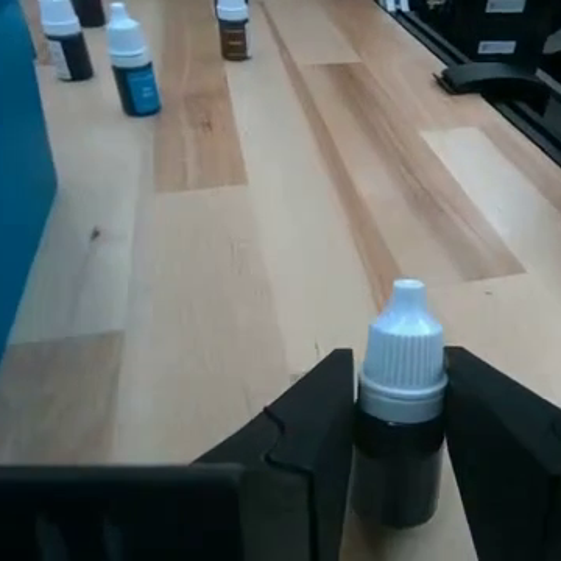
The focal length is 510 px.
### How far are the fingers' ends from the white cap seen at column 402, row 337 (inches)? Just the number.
0.7

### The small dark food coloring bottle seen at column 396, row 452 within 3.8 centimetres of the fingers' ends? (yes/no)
yes

